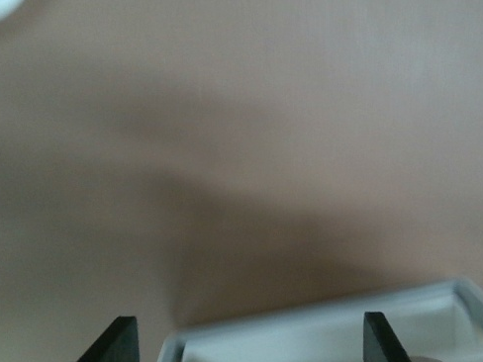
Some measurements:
What's the horizontal offset of the top drawer located at (324, 352) from the tool tip in this view? Answer: Just about 52 mm right.
I want to know how far the top drawer located at (324, 352) is from the camera. Answer: Somewhere near 343 mm.
In image space from the wrist cam, does the gripper go up or down toward the top drawer located at (324, 352)? Answer: Move the hand down.
